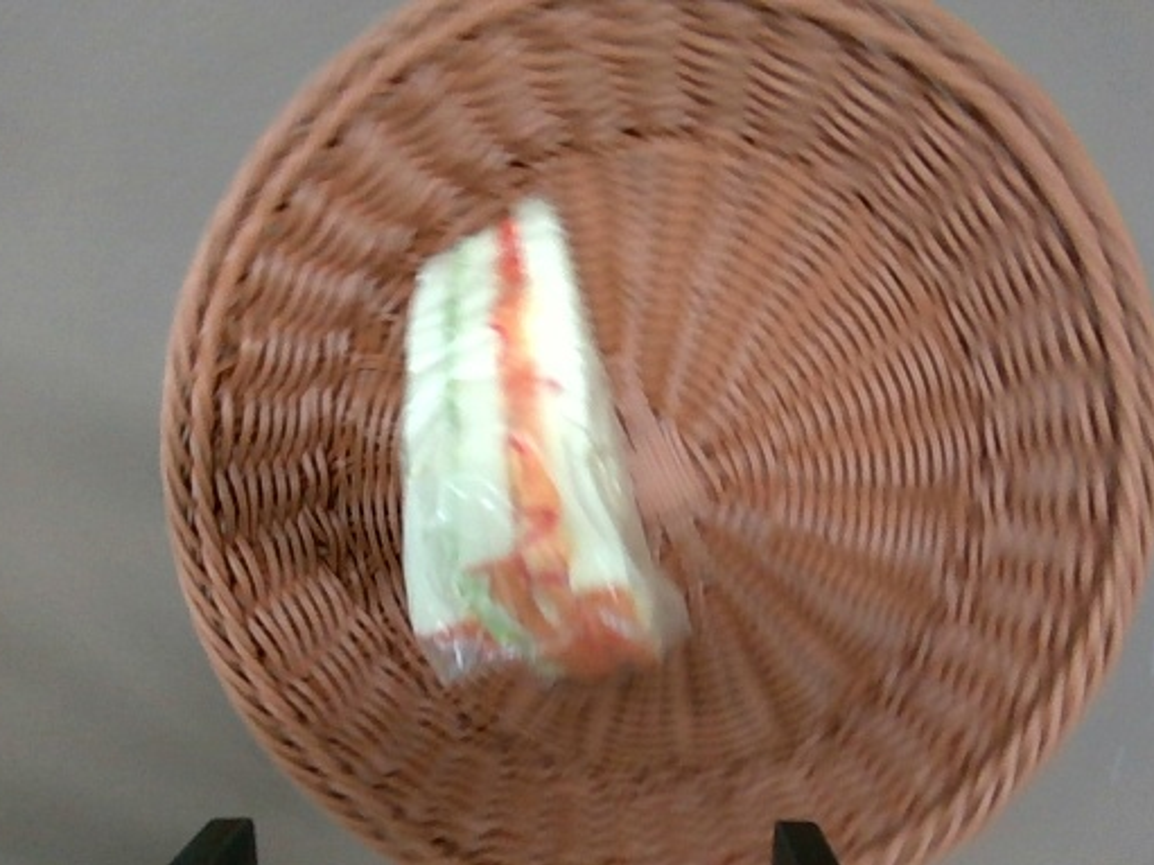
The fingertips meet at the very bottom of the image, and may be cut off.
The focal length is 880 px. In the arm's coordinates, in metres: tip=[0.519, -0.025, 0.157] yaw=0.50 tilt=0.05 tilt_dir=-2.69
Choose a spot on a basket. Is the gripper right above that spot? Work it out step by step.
Basket: at (863, 283)
Spot straight below the gripper: (570, 624)
Offset right in the picture ≈ 0.098 m
Offset up in the picture ≈ 0.117 m
Picture right, in the arm's axes = (cos(yaw), sin(yaw)) = (cos(0.50), sin(0.50)) = (0.878, 0.479)
Picture up, in the arm's axes = (-sin(yaw), cos(yaw)) = (-0.479, 0.878)
Move = offset right * picture right + offset up * picture up = 0.098 * (0.878, 0.479) + 0.117 * (-0.479, 0.878) = (0.030, 0.150) m
Goal = tip + move = (0.519, -0.025) + (0.030, 0.150) = (0.549, 0.125) m
Length of the move = sqrt(0.030^2 + 0.150^2) = 0.153 m
Lined up (within 0.02 m)? 0.153 >= 0.02, so no
